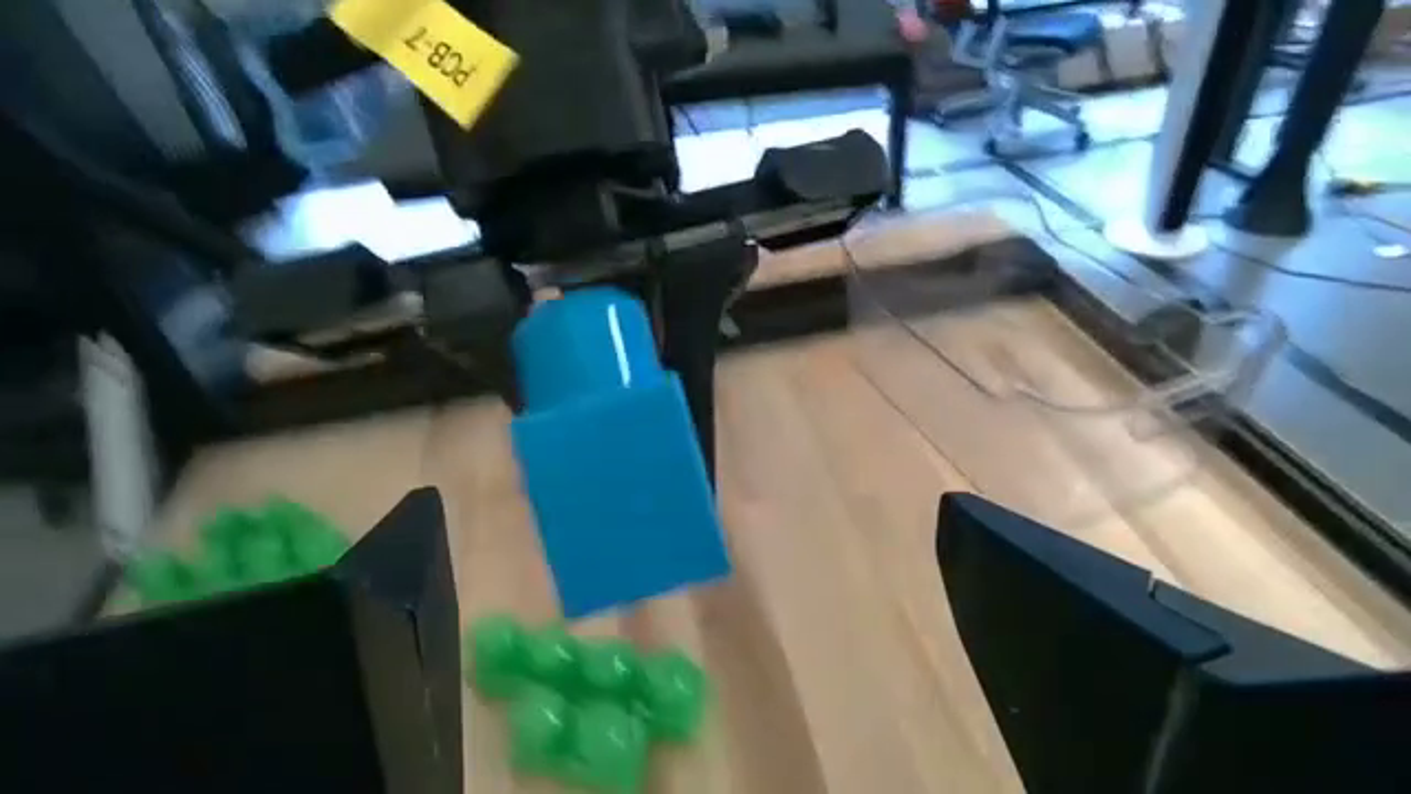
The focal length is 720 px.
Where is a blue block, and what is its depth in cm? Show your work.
Position in the image: (605, 448)
Edge pixels: (591, 396), (649, 597)
Apparent size = sqrt((649 - 591)^2 + (597 - 396)^2) = 209 px
Real size ≈ 3.8 cm
Depth = focal length * real size / apparent size = 720 * 3.8 / 209 = 13.1 cm
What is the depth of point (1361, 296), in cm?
208.0
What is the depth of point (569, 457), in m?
0.13
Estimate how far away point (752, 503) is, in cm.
47.1
